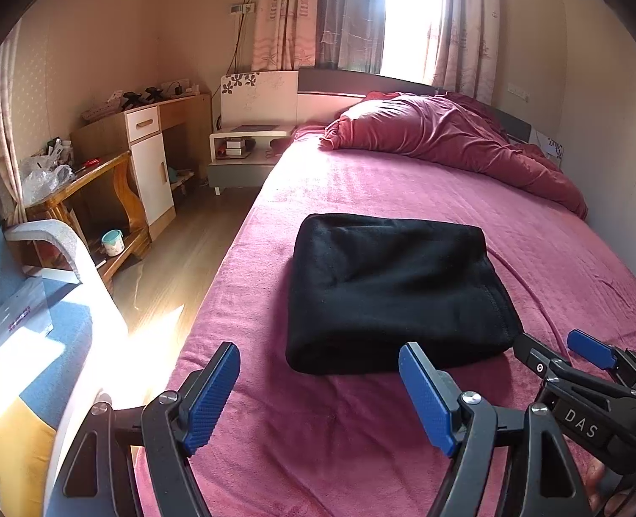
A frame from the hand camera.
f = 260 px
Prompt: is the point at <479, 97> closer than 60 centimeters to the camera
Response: Nope.

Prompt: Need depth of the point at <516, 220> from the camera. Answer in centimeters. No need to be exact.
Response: 62 centimeters.

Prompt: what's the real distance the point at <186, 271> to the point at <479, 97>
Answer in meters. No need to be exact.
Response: 2.25 meters.

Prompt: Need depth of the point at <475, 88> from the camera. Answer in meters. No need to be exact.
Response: 1.40 meters.

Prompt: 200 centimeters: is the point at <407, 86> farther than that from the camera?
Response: Nope.

